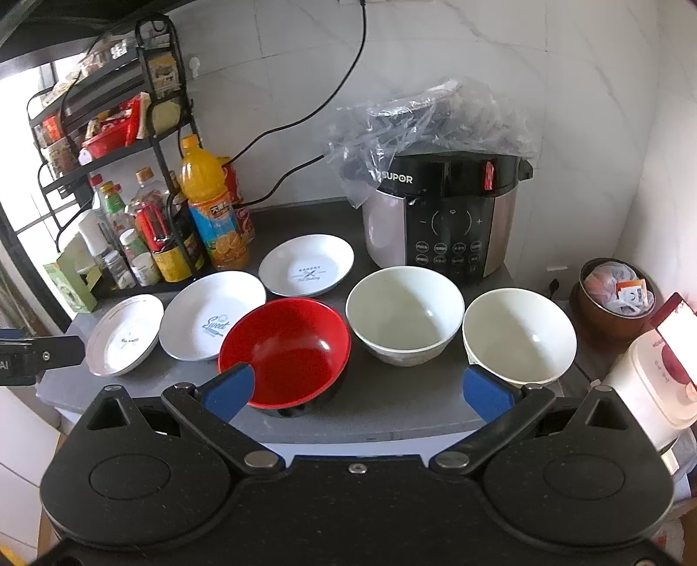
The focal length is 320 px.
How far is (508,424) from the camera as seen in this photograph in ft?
0.215

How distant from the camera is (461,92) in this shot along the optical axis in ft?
1.219

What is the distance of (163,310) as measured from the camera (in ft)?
1.704

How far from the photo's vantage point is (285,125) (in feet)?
1.938

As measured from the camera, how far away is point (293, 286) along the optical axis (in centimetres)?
56.7

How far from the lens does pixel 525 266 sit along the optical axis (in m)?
0.855

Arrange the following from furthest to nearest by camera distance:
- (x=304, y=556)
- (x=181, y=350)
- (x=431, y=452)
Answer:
(x=181, y=350) → (x=431, y=452) → (x=304, y=556)

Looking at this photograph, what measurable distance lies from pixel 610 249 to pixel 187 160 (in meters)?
1.168

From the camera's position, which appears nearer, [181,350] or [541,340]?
[541,340]

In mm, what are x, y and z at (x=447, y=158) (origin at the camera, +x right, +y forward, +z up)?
(110, 363, 160)

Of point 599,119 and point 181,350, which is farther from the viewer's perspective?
point 599,119

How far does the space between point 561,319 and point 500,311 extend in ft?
0.288

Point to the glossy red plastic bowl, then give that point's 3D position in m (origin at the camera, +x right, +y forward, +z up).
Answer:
(285, 346), at (-0.101, 0.442, -0.081)

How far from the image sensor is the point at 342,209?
2.356 feet

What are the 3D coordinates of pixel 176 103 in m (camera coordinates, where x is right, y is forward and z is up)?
(-0.357, 0.483, 0.363)

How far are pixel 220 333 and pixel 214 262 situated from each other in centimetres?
17.5

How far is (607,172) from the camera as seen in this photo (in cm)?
63.7

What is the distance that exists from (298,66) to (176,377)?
0.600m
